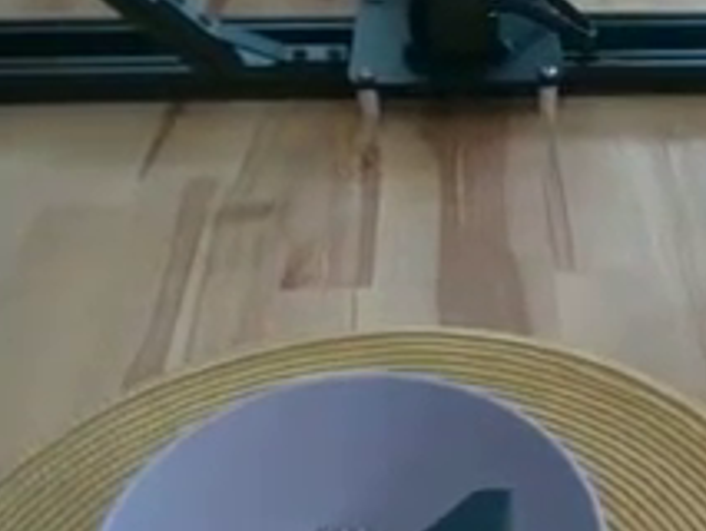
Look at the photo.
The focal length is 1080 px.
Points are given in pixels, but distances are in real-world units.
Operator: Please compute the straight-line distance between the spot at pixel column 84, row 443 and the spot at pixel column 571, row 71. Use a full sentence.
Robot: The estimated distance from the spot at pixel column 571, row 71 to the spot at pixel column 84, row 443 is 0.355 metres.
Operator: the depth at the spot at pixel column 571, row 71? Use a full sentence.
Robot: By my estimate, the spot at pixel column 571, row 71 is 0.641 metres from the camera.
Operator: From the camera's point of view, is the spot at pixel column 84, row 443 or the spot at pixel column 190, row 214 farther away? Use a full sentence.
Robot: From the camera's viewpoint, the farther of the spot at pixel column 190, row 214 and the spot at pixel column 84, row 443 is the spot at pixel column 190, row 214.
Operator: Not the pixel distance, the real one: how far is the spot at pixel column 531, row 283 from the spot at pixel column 144, row 486? Use a full sentence.
Robot: The vector from the spot at pixel column 531, row 283 to the spot at pixel column 144, row 486 has a length of 0.237 metres.
Operator: The spot at pixel column 154, row 197: more than 0.9 metres from the lens or not? Answer yes or no.
Robot: No.
Operator: Tell me the distance between the camera and the spot at pixel column 531, row 283. Use a full sentence.
Robot: The camera is separated from the spot at pixel column 531, row 283 by 0.511 metres.
